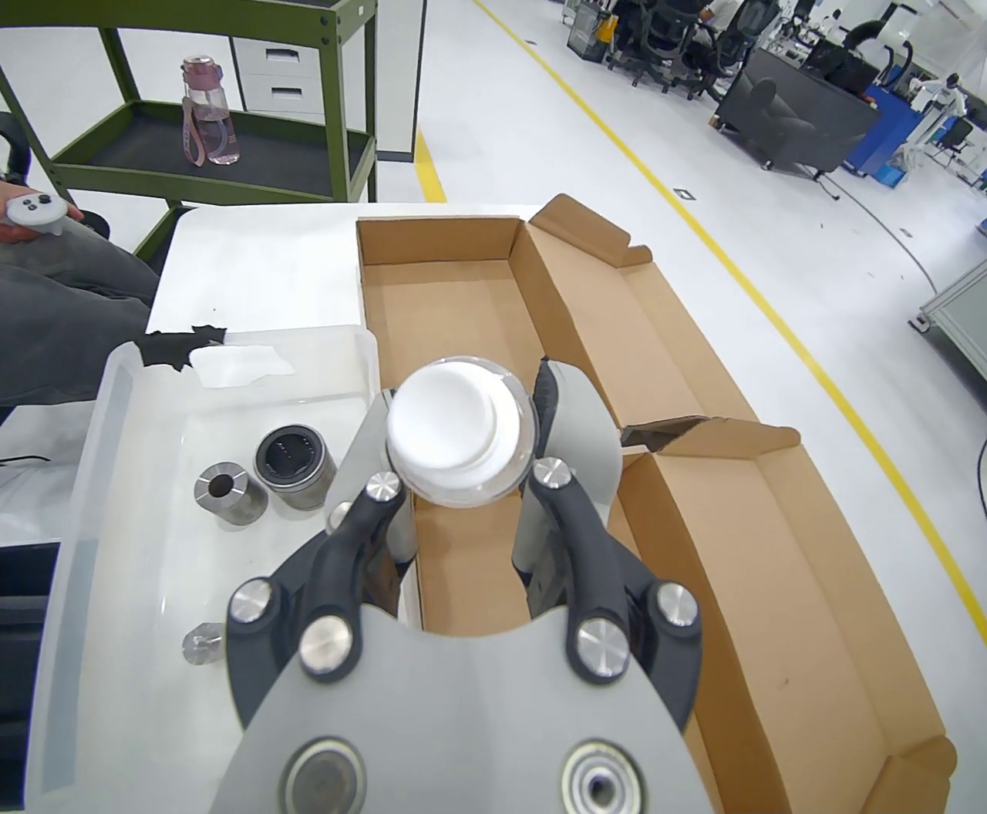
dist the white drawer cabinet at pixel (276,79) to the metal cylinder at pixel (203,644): 201.7 cm
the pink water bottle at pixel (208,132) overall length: 21.5 cm
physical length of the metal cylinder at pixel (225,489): 5.7 cm
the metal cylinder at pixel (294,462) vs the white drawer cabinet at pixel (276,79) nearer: The metal cylinder
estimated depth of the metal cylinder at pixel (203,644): 22.2 cm
